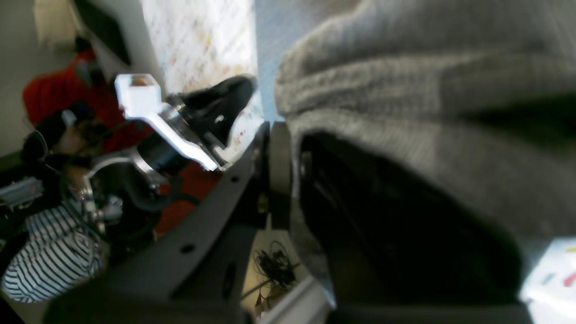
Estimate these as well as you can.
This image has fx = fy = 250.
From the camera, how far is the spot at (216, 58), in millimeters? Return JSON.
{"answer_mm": 365}
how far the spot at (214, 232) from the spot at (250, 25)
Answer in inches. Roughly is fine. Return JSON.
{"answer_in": 11}
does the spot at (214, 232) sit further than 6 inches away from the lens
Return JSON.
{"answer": false}
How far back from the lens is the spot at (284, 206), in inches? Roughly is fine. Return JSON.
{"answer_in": 4}
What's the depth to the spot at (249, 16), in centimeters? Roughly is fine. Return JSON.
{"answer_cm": 28}
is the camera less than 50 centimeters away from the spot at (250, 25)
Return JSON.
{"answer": true}
